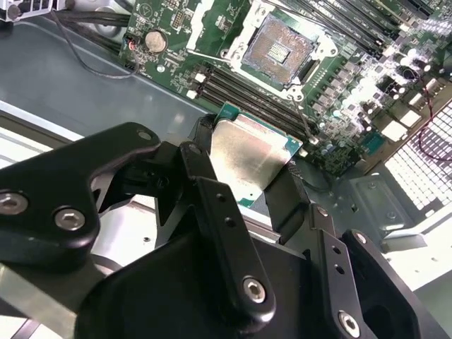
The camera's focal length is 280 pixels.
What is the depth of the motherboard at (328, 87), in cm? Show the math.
Real size ≈ 28.8 cm
Endpoints: (166, 87), (442, 87)
Size in pixels = 442 - 166 = 276 px
Depth = focal length · real size / size in pixels = 280 · 28.8 / 276 = 29.2 cm
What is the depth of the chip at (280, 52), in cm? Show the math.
Real size ≈ 5.5 cm
Endpoints: (255, 37), (301, 65)
Size in pixels = √((301 - 255)² + (65 - 37)²) = 54 px
Depth = focal length · real size / size in pixels = 280 · 5.5 / 54 = 28.5 cm
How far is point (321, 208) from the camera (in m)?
0.127
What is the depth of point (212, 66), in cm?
29.2
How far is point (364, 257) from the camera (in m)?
0.105
